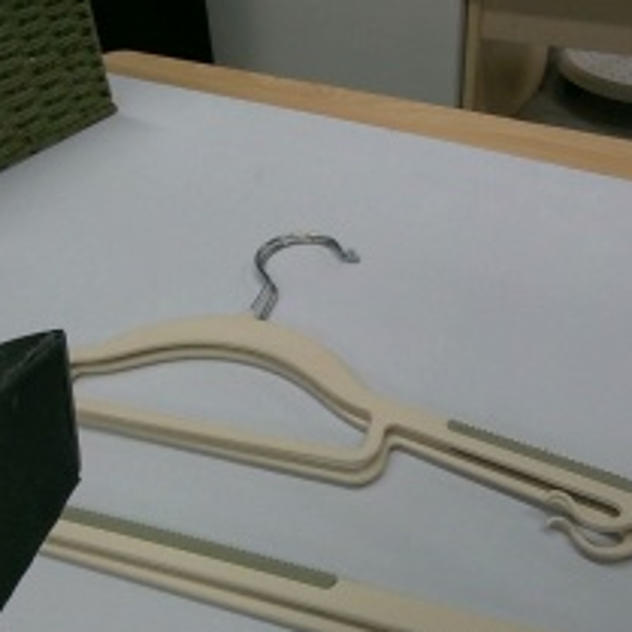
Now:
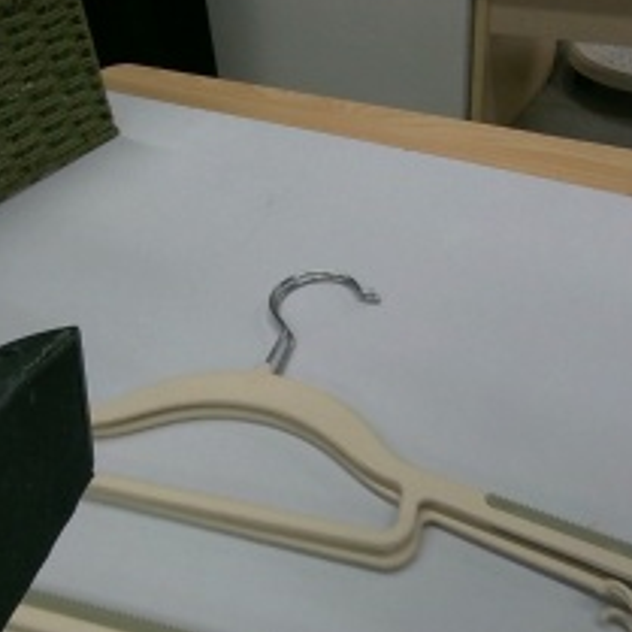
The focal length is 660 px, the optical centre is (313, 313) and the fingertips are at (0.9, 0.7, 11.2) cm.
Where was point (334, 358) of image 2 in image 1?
[315, 305]
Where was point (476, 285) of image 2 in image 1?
[451, 247]
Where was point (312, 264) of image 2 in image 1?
[298, 227]
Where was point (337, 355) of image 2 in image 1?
[318, 302]
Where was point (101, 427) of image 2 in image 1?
[94, 366]
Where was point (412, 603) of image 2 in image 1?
[378, 512]
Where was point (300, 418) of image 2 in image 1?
[280, 357]
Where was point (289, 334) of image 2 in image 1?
[273, 287]
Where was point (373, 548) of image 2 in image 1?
[343, 467]
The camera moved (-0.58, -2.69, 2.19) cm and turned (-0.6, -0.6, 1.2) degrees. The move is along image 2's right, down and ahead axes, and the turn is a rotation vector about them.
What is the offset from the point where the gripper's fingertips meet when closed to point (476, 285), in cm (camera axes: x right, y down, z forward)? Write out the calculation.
Same point in image 1: (451, 247)
Lens distortion: small
Without the rotation = (451, 247) rotated by (0.6, 0.6, -1.2) degrees = (457, 237)
Disparity in y = 237 - 285 = -48 px
Pixels from centre = 237 - 313 = -76 px
Depth = (focal length · move down - pixels from centre · move ahead) / disparity = (660 · (-2.69) - (-76) · 2.19) / (-48) = (-1775.4 - (-166.44)) / (-48) = -1608.96 / (-48) = 33.5 cm
Right of the camera = (x - centre x) · depth / focal length = (476 - 313) · 33.5 / 660 = 8.3 cm
Down from the camera = (y - centre y) · depth / focal length = (285 - 313) · 33.5 / 660 = -1.4 cm
Offset = (right, down, depth) - fingertips = (8.3, -1.4, 33.5) - (0.9, 0.7, 11.2) = (7.4, -2.1, 22.3) cm
Between the fingers? no
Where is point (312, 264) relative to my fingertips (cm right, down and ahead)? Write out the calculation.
Same point in image 1: (298, 227)
Lens distortion: small
Without the rotation = (298, 227) rotated by (0.6, 0.6, -1.2) degrees = (303, 220)
Disparity in y = 220 - 264 = -44 px
Pixels from centre = 220 - 313 = -93 px
Depth = (focal length · move down - pixels from centre · move ahead) / disparity = (660 · (-2.69) - (-93) · 2.19) / (-44) = (-1775.4 - (-203.67)) / (-44) = -1571.73 / (-44) = 35.7 cm
Right of the camera = (x - centre x) · depth / focal length = (312 - 313) · 35.7 / 660 = -0.1 cm
Down from the camera = (y - centre y) · depth / focal length = (264 - 313) · 35.7 / 660 = -2.7 cm
Offset = (right, down, depth) - fingertips = (-0.1, -2.7, 35.7) - (0.9, 0.7, 11.2) = (-1.0, -3.4, 24.5) cm
Between the fingers? no
